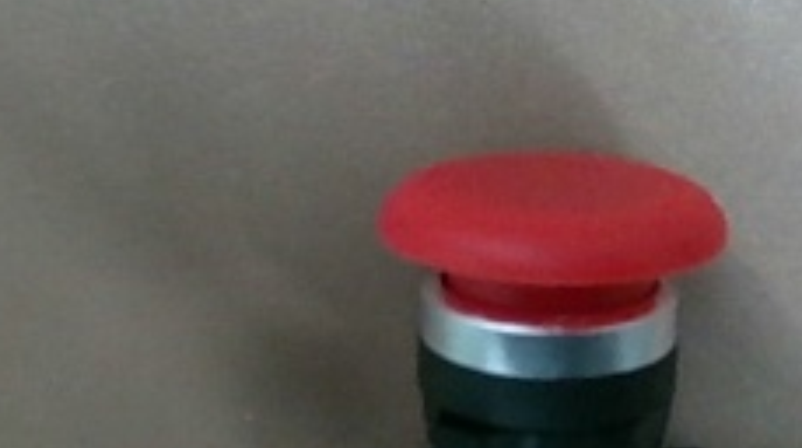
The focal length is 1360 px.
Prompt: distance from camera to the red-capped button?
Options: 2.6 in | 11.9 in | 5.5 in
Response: 5.5 in

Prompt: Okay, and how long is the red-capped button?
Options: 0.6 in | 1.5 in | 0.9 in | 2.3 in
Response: 1.5 in

